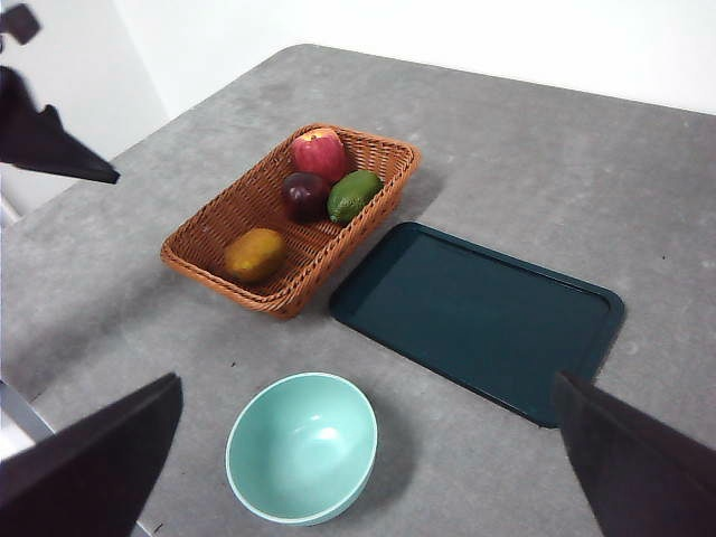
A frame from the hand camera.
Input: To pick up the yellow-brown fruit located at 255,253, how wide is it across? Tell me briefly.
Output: About 0.07 m, judging by the image.
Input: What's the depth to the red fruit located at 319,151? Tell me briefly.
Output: 0.64 m or so.
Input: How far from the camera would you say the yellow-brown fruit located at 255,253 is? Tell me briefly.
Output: 0.55 m.
